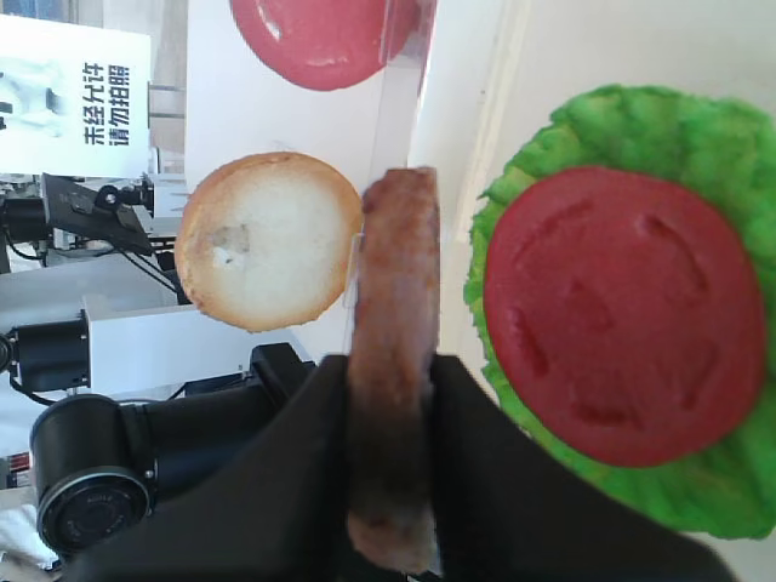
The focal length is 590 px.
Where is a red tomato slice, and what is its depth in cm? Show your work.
Location: (626, 315)
Opposite edges: (574, 169), (675, 457)
Size in the image = √((675 - 574)² + (457 - 169)²) = 305 px
Physical size ≈ 7.9 cm
Depth = focal length × physical size / size in the image = 590 × 7.9 / 305 = 15.3 cm
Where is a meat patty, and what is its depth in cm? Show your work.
Location: (397, 308)
Opposite edges: (348, 368), (428, 370)
Size in the image = √((428 - 348)² + (370 - 368)²) = 80 px
Physical size ≈ 1.4 cm
Depth = focal length × physical size / size in the image = 590 × 1.4 / 80 = 10.3 cm
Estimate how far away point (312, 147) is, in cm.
38.2
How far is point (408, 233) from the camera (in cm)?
10.4
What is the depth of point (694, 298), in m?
0.140
